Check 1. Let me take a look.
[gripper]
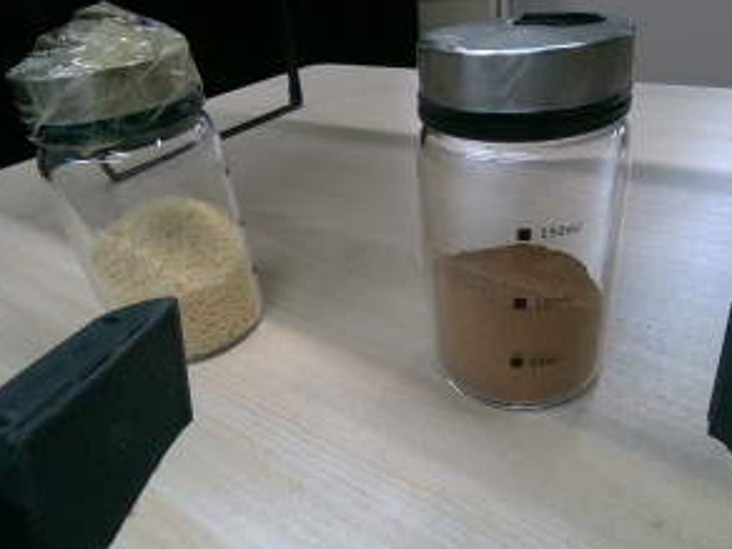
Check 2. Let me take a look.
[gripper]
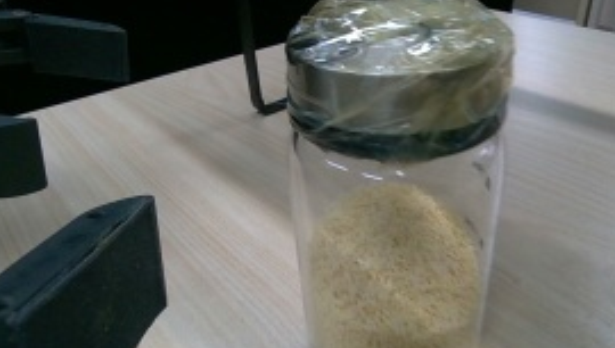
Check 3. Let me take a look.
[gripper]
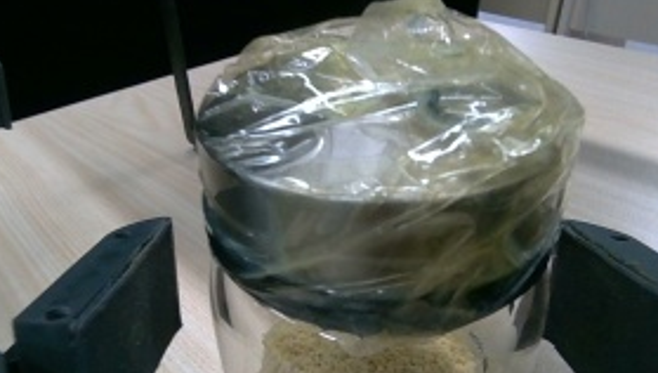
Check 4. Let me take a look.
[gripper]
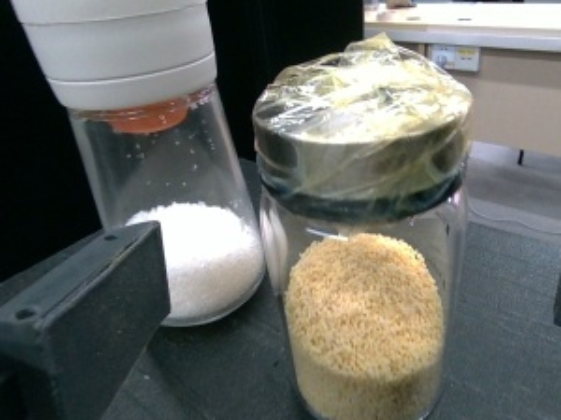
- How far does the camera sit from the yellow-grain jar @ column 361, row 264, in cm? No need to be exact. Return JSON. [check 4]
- {"estimate_cm": 10}
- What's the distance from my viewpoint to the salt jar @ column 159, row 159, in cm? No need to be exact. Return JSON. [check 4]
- {"estimate_cm": 15}
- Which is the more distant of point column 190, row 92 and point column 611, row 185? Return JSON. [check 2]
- {"estimate": "point column 190, row 92"}
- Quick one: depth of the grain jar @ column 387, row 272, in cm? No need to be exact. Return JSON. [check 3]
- {"estimate_cm": 6}
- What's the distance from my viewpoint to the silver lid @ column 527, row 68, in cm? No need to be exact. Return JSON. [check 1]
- {"estimate_cm": 12}
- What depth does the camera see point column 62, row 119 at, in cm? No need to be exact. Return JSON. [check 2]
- {"estimate_cm": 35}
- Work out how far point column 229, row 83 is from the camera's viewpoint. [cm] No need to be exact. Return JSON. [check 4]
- {"estimate_cm": 129}
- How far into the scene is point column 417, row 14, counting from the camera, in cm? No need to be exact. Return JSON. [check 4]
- {"estimate_cm": 167}
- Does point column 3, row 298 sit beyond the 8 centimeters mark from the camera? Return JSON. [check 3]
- {"estimate": true}
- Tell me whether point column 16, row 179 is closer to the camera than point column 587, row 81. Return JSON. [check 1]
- {"estimate": false}
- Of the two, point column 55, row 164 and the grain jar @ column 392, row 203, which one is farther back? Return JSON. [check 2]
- {"estimate": "point column 55, row 164"}
